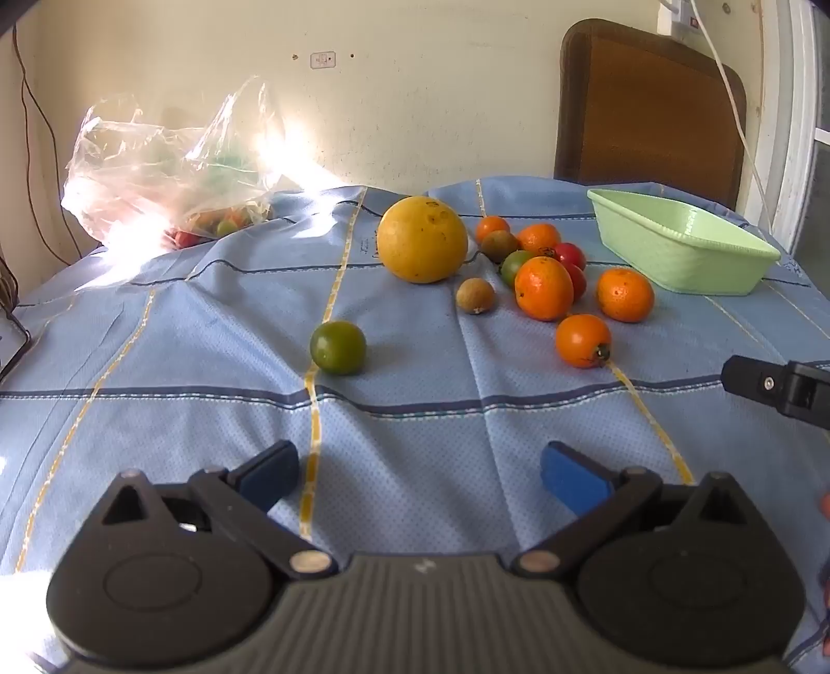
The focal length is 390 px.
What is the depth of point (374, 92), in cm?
41.8
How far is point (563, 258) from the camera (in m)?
0.269
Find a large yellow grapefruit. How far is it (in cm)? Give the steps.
Location: (422, 237)
Endpoints: (376, 239), (467, 239)
Span in the image = 467 - 376 = 91 px
Actual span ≈ 6.1 cm
Distance from the camera = focal length · actual span / span in the image = 390 · 6.1 / 91 = 26.1 cm
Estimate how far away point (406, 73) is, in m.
0.404
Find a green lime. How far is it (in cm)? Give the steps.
Location: (338, 342)
Endpoints: (309, 347), (366, 347)
Span in the image = 366 - 309 = 57 px
Actual span ≈ 2.8 cm
Distance from the camera = focal length · actual span / span in the image = 390 · 2.8 / 57 = 19.2 cm
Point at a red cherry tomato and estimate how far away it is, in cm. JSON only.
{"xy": [569, 253], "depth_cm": 27.0}
